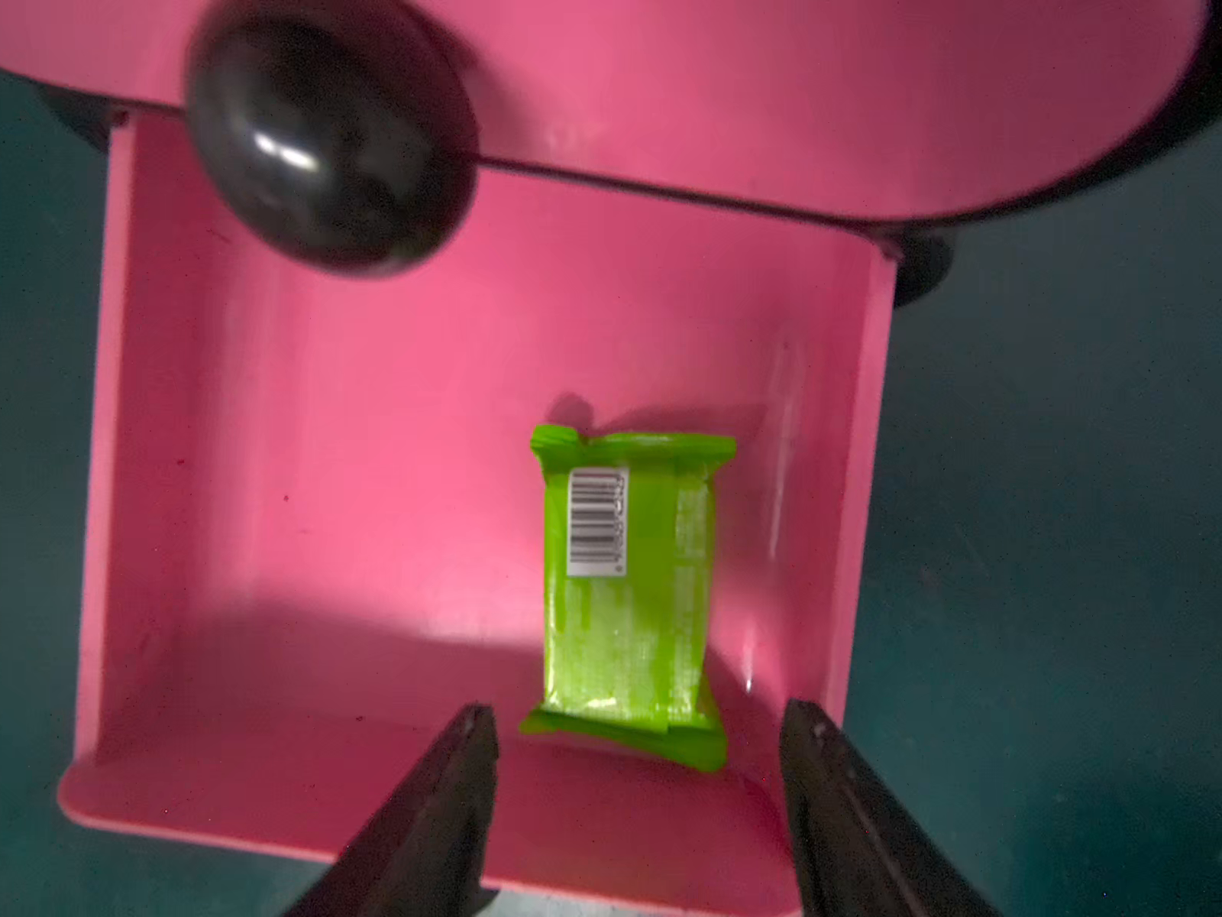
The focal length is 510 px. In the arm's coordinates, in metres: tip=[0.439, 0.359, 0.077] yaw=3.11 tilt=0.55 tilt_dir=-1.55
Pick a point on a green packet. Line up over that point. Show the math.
Green packet: pixel (630, 494)
Where the gripper would land: (630, 675)
Offset right in the image ≈ 0.001 m
Offset up in the image ≈ 0.042 m
Image right, in the arm's axes = (cos(yaw), sin(yaw)) = (cos(3.11), sin(3.11)) = (-1.000, 0.032)
Image up, in the arm's axes = (-sin(yaw), cos(yaw)) = (-0.032, -1.000)
Move = offset right × image right + offset up × image up = 0.001 × (-1.000, 0.032) + 0.042 × (-0.032, -1.000) = (-0.002, -0.042) m
Target = tip + move = (0.439, 0.359) + (-0.002, -0.042) = (0.437, 0.317) m
Length of the move = √((-0.002)² + (-0.042)²) = 0.042 m
Lined up before the move (within 0.02 m)? 0.042 ≥ 0.02, so no
